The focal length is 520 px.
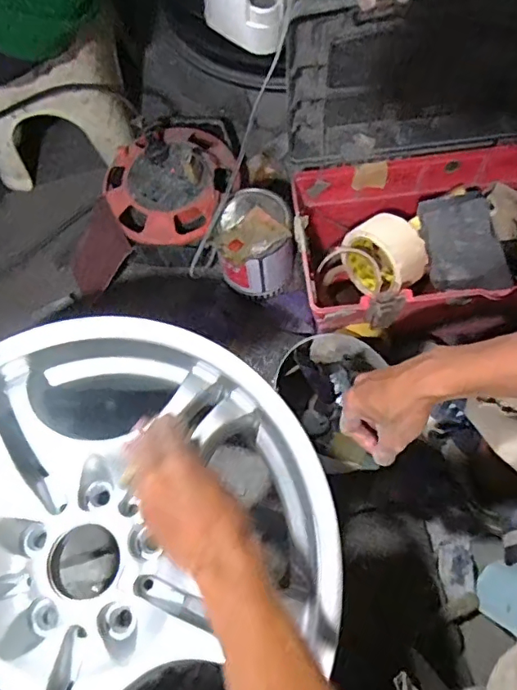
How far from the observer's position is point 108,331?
53.4 cm

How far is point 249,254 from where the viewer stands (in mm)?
640

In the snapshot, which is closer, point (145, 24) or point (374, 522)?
point (374, 522)

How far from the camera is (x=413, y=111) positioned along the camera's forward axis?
2.008 feet

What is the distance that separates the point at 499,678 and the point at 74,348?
46.4 centimetres

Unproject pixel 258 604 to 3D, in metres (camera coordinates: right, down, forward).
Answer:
(0.000, 0.168, 0.335)

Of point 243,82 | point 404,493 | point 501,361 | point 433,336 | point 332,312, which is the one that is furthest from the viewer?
point 243,82

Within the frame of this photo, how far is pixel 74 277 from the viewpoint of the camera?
77.6 cm

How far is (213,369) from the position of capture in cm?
52.3

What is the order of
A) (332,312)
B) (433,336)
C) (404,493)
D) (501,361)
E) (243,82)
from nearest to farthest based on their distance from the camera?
(501,361) → (332,312) → (404,493) → (433,336) → (243,82)

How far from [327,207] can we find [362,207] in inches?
1.96

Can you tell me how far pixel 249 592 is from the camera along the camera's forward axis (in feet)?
1.124

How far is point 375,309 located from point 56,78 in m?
0.509

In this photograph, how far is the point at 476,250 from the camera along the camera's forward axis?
0.635m

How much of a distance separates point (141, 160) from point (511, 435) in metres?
0.586

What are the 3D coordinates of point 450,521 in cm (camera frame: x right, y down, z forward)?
(23.8, 21.9, 64.3)

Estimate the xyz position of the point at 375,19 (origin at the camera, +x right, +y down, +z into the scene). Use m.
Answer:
(0.105, -0.294, 0.471)

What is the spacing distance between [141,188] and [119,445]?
1.302 feet

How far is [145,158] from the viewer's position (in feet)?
2.405

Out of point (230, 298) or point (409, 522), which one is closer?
point (409, 522)

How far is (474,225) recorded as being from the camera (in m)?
0.633

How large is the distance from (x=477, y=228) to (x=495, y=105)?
0.142 metres

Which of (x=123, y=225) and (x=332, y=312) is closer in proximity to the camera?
(x=332, y=312)
